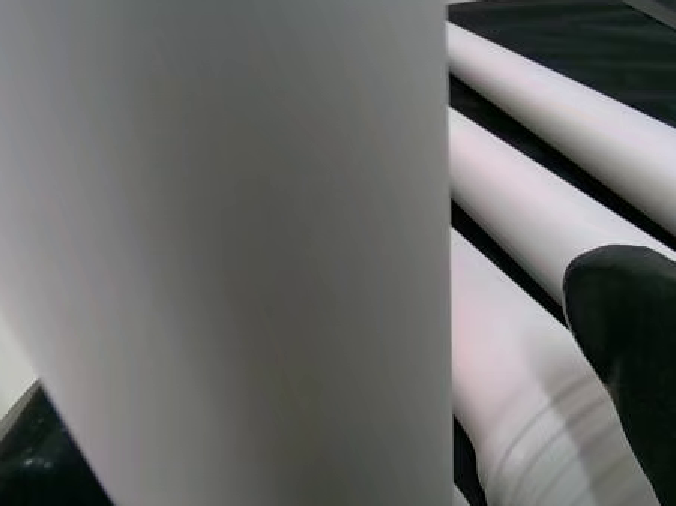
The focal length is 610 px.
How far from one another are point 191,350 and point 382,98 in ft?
0.097

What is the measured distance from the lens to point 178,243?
0.175 ft

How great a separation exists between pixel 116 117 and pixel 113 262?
1.3 centimetres

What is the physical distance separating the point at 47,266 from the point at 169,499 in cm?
2.6

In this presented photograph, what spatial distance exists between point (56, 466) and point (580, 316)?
0.236 ft

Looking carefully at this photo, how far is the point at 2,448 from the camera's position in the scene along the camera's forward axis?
0.062 m

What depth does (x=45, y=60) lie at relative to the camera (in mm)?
45

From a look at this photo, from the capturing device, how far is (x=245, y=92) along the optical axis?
4.9cm

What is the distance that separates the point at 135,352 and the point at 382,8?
3.8cm

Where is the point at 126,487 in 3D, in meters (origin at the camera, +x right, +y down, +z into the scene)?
(-0.021, 0.023, 0.061)

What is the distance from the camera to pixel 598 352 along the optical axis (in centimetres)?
8.6

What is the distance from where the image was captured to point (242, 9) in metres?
0.046

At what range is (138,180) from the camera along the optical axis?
0.050 meters

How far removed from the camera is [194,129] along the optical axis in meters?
0.049

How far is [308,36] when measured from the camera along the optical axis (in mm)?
48

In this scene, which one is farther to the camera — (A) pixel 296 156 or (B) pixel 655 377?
(B) pixel 655 377

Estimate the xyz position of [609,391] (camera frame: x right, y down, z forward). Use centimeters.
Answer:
(3.8, 1.9, 8.4)

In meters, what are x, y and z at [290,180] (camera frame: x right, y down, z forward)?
(-0.004, -0.006, 0.053)

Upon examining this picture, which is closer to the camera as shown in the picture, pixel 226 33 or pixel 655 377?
pixel 226 33

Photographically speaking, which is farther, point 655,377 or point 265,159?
point 655,377
